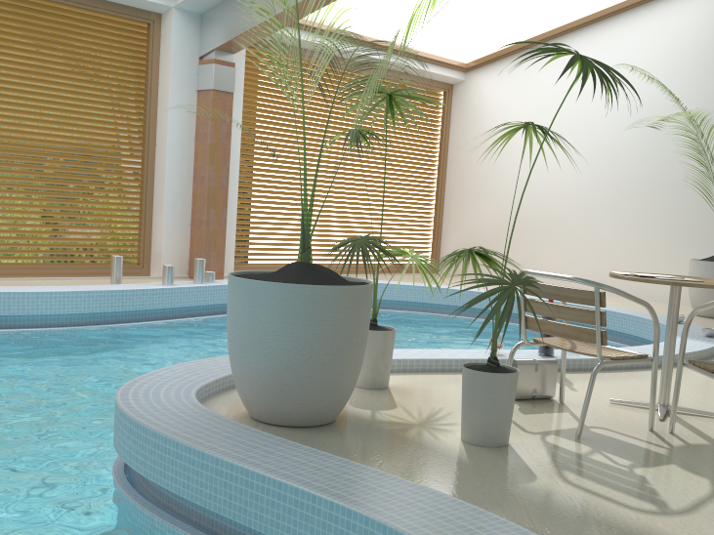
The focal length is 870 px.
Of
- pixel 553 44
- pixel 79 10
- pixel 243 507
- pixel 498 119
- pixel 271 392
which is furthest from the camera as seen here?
pixel 498 119

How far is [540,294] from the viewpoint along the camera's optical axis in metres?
4.27

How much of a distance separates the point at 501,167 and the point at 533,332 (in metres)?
4.27

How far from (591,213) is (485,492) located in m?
9.57

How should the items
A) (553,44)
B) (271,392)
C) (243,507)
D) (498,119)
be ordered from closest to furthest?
(243,507)
(553,44)
(271,392)
(498,119)

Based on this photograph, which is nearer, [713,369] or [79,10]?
[713,369]

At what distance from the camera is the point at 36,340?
6944mm

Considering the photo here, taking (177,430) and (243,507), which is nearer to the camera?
(243,507)

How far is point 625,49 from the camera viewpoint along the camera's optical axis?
1173cm

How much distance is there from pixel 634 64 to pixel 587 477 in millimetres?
9460

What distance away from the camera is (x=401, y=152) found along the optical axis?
1347cm

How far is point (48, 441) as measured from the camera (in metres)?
4.20

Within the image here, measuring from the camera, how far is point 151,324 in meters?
8.18

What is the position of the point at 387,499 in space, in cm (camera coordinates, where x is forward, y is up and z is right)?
(269, -73, 9)

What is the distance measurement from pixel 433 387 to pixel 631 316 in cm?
464

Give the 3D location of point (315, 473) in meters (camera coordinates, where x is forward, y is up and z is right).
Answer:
(2.90, -0.69, -0.14)

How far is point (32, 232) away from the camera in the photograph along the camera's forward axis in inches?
370

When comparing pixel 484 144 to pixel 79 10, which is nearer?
pixel 79 10

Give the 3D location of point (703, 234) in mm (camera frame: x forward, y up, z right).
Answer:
(10971, 414, 4400)

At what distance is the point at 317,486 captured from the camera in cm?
276

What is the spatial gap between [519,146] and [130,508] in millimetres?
10453

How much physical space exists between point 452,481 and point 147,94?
7.82 m

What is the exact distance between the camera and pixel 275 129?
11.6 metres
